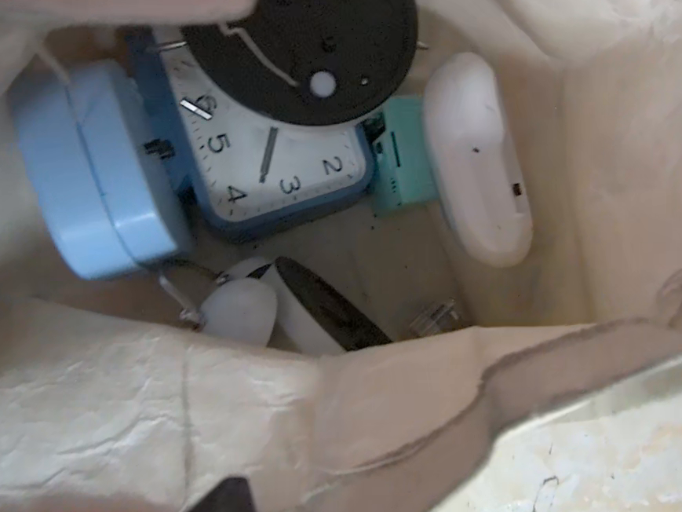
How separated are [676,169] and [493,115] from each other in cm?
8.3

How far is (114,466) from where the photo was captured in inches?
8.04

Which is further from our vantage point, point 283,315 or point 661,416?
point 661,416

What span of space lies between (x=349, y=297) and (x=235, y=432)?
15.8cm

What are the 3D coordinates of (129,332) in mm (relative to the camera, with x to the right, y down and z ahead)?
(-75, 25, 228)

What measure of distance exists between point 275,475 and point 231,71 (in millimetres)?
168

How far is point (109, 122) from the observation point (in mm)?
248

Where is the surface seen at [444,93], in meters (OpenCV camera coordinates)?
(0.049, -0.071, 0.238)

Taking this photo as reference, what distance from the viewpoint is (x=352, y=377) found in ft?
0.627

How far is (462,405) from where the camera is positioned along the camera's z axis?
160 millimetres

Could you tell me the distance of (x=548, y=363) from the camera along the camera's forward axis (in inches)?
5.67

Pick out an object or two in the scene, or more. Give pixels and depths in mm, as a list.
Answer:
- bag (609, 11): 210 mm

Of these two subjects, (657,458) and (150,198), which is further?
(657,458)

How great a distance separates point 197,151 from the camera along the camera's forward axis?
12.48 inches

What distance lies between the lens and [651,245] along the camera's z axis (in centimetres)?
17.8

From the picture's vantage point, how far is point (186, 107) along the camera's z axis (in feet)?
1.045

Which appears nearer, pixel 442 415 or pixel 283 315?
pixel 442 415

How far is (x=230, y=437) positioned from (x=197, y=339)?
0.123 ft
